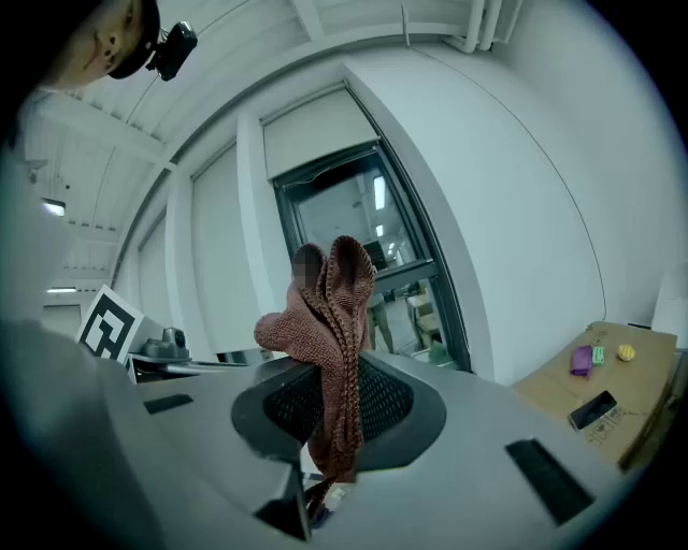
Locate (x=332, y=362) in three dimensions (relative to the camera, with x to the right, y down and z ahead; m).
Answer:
(-0.007, 0.053, 0.089)

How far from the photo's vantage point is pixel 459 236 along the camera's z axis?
0.514 m

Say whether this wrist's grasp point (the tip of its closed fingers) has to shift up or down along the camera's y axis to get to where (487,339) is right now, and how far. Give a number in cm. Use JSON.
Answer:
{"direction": "down", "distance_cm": 20.1}

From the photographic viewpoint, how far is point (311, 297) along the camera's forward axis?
10.3cm

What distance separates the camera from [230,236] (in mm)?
948

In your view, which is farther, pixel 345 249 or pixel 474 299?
pixel 474 299

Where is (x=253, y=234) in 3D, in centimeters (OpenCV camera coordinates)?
(-41.2, -17.3, 66.9)

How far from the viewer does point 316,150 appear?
33.09 inches

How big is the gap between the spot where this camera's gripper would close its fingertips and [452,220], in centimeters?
63.7

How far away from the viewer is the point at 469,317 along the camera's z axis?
59.9 centimetres

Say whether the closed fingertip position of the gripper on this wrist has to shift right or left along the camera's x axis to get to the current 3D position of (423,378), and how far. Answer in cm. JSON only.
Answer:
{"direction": "right", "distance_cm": 4.3}

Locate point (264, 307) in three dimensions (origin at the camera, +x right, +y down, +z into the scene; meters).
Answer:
(-0.334, 0.147, 0.636)

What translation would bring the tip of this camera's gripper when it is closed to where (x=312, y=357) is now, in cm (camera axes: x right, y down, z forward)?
(-1.2, -0.4, -1.9)

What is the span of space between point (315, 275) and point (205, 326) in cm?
143.1

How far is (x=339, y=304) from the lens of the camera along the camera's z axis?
0.104 metres

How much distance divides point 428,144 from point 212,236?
1.436m

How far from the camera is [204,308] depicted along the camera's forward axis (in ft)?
3.275

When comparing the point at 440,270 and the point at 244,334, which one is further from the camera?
the point at 244,334

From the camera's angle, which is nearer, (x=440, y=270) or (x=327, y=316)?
(x=327, y=316)

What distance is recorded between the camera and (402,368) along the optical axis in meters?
0.072

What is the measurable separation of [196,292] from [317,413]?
1480mm

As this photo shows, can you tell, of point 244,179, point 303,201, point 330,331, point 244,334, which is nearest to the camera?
point 330,331

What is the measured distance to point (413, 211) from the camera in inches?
30.84

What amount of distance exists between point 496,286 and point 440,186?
41.8cm

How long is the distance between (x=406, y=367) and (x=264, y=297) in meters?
0.674

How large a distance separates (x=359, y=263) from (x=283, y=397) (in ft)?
0.289

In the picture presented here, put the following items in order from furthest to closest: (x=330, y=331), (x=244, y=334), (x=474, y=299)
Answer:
(x=244, y=334) > (x=474, y=299) > (x=330, y=331)
